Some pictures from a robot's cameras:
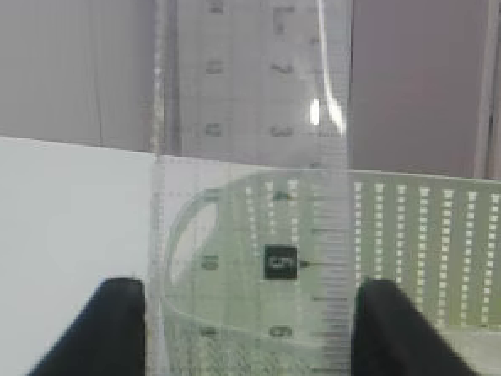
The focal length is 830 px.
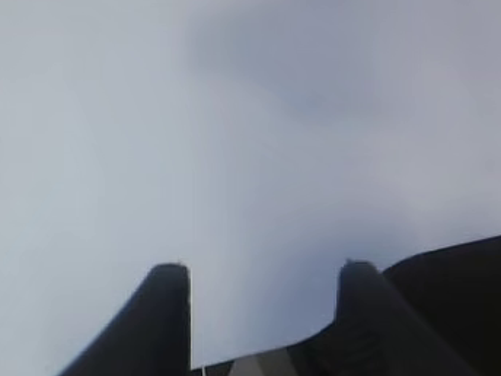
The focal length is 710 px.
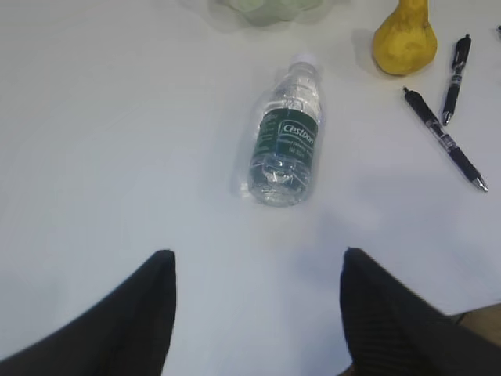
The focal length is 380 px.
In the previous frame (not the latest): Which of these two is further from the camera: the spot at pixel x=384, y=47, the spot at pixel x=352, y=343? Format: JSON {"value": "spot at pixel x=384, y=47"}
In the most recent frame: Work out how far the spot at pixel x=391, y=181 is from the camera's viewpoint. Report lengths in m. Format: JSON {"value_m": 0.41}
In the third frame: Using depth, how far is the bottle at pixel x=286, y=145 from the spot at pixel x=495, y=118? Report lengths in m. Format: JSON {"value_m": 0.26}
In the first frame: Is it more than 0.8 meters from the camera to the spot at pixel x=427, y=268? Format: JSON {"value": false}
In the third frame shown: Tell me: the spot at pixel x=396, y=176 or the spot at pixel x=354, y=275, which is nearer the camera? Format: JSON {"value": "spot at pixel x=354, y=275"}
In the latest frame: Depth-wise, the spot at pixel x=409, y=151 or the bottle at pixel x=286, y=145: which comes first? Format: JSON {"value": "bottle at pixel x=286, y=145"}
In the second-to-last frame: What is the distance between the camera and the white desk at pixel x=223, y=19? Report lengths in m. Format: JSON {"value_m": 0.29}
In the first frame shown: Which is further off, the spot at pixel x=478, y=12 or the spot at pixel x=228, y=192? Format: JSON {"value": "spot at pixel x=478, y=12"}
